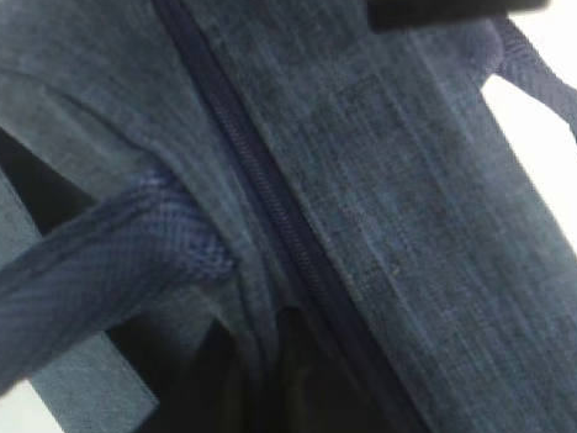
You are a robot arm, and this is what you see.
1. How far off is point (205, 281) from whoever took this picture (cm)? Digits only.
9.9
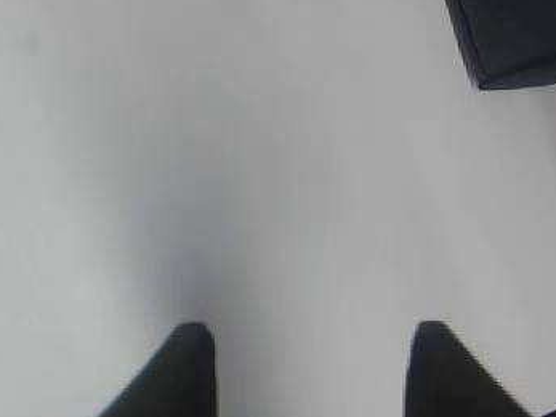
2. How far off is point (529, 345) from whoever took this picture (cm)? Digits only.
42.0
